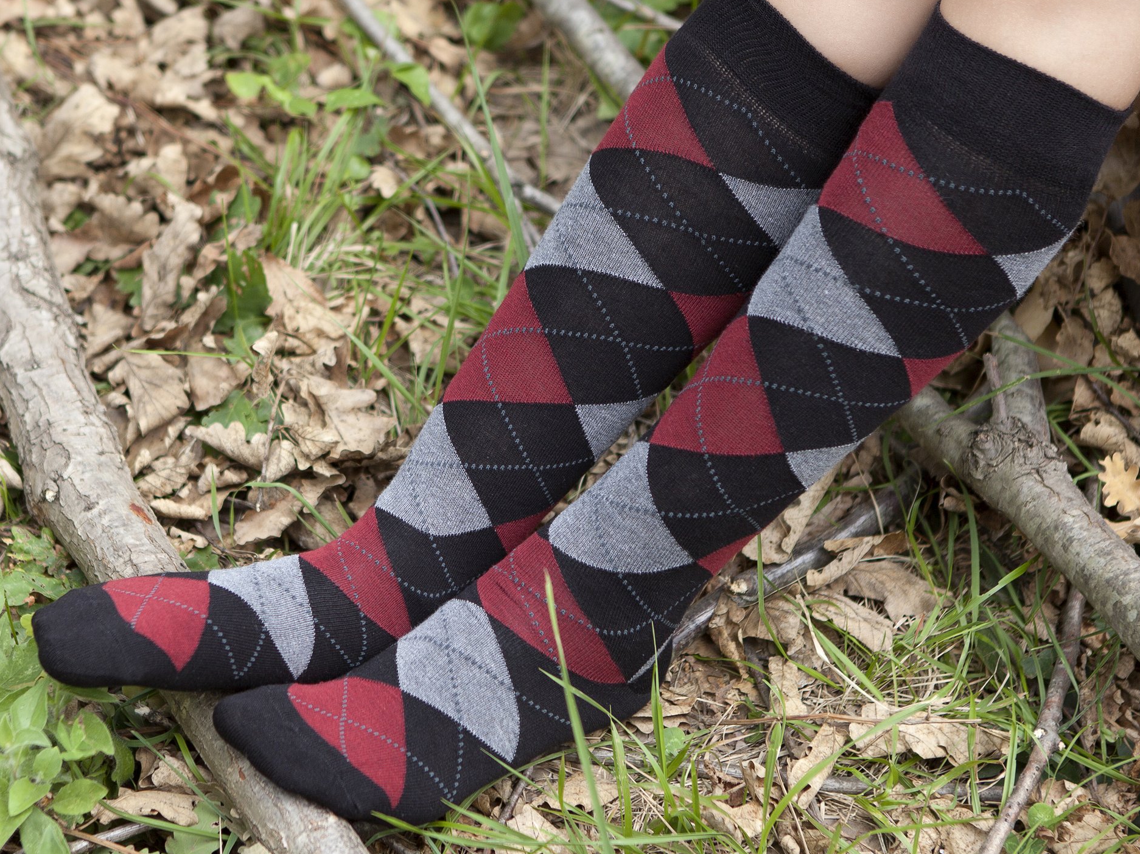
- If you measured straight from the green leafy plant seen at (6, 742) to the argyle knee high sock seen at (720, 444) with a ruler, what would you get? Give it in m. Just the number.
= 0.402
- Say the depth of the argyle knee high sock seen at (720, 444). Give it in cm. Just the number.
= 74.7
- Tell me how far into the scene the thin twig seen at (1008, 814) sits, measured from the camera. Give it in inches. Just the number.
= 30.6
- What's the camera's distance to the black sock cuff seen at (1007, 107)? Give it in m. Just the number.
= 0.658
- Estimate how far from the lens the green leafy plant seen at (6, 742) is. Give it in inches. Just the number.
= 28.2
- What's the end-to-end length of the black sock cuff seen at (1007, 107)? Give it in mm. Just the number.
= 104
